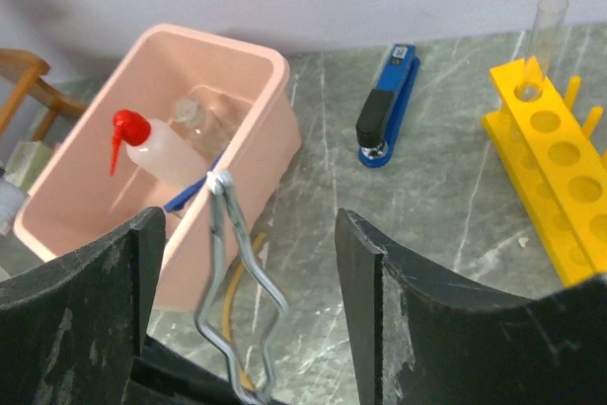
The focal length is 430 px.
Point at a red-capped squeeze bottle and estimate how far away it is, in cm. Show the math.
Position in the image: (161, 153)
Endpoints: (153, 175), (165, 123)
Apparent size = √((165 - 153)² + (175 - 123)²) = 53 px
Real size ≈ 6.5 cm
Depth = focal length × real size / apparent size = 430 × 6.5 / 53 = 52.7 cm
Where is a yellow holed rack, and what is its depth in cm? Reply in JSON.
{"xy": [597, 237], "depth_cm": 30.7}
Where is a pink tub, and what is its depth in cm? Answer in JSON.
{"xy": [181, 60], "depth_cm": 54.6}
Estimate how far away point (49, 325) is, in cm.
7.2
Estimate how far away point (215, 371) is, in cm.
45.6
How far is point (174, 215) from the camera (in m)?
0.554
